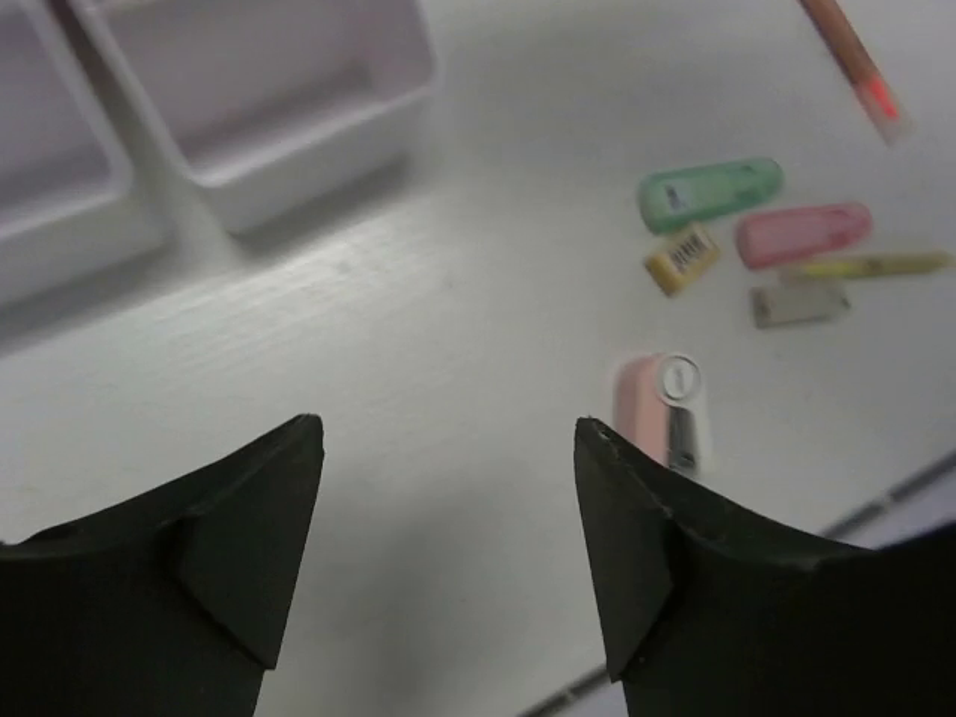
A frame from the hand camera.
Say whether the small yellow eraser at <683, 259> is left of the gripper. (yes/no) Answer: no
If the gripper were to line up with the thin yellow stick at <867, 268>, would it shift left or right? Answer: right
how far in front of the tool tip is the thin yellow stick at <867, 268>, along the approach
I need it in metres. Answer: 0.169 metres
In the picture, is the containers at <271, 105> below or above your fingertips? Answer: above
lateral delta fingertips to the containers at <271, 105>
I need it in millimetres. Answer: left: 81 millimetres
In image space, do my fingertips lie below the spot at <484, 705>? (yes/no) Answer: no
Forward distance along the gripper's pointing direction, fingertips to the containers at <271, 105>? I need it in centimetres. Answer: 16.4 centimetres
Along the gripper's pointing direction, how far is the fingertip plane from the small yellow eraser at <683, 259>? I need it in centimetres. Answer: 14.4 centimetres
